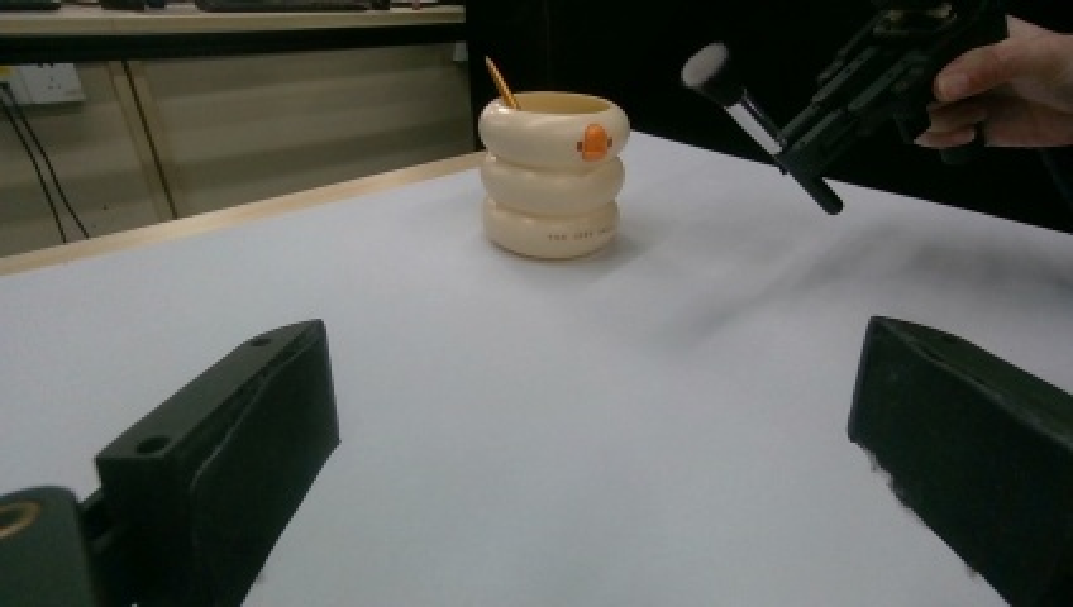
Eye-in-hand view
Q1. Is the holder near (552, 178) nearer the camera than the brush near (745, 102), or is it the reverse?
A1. The brush.

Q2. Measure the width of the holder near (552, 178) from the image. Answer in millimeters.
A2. Approx. 96 mm.

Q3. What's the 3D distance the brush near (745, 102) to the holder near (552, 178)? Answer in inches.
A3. Approx. 5 in.

